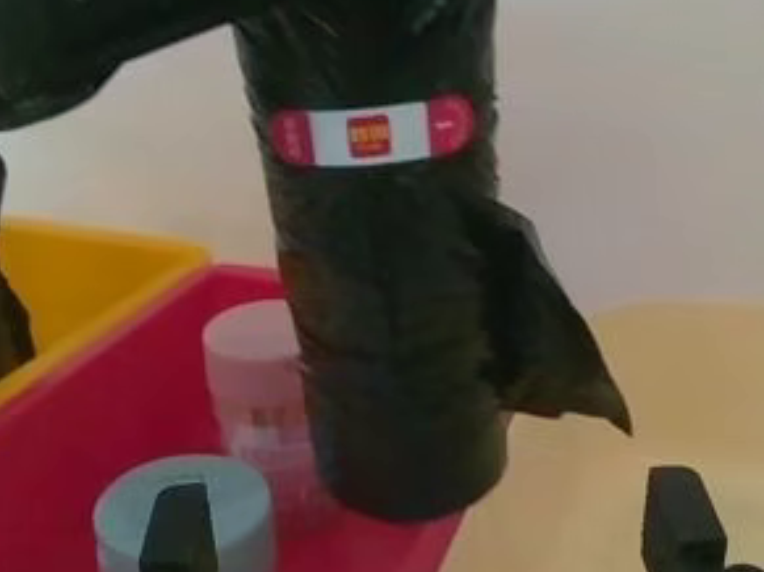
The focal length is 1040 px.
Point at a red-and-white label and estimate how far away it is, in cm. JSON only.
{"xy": [421, 129], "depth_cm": 18.3}
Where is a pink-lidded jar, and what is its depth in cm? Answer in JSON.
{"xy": [250, 347], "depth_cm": 37.8}
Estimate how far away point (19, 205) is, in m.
0.628
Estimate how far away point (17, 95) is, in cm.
14.7
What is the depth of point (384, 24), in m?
0.172
